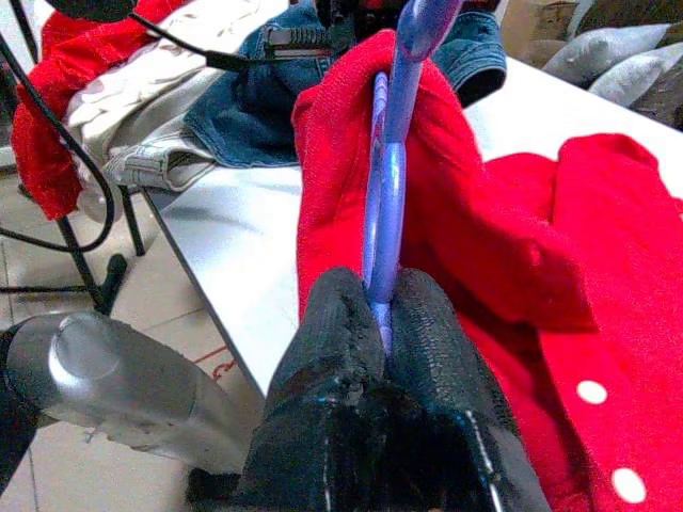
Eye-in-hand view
1. Let me know the depth of point (572, 266).
Roughly 6.3 inches
2. How much farther away does point (256, 200) sit than point (297, 354)?
Roughly 12.6 inches
3. Of point (310, 208) and point (110, 377), which is a longer way from the camera?
Point (110, 377)
